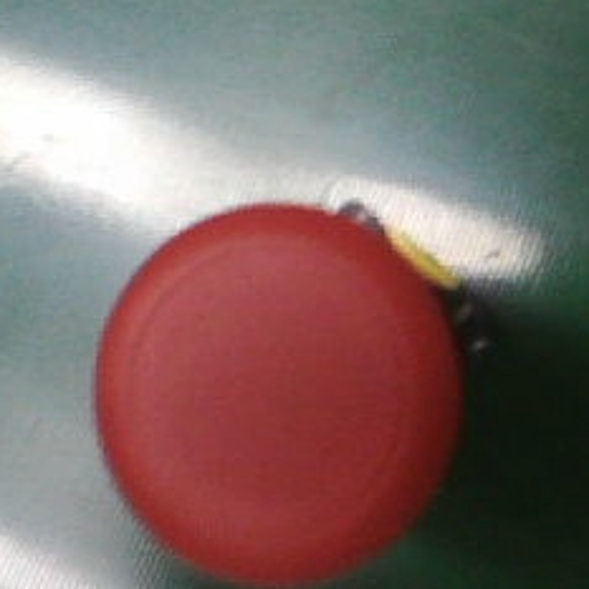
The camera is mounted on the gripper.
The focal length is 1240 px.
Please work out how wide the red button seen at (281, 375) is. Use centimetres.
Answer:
About 3.9 cm, judging by the image.
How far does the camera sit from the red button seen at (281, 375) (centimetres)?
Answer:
Close to 12.8 cm.
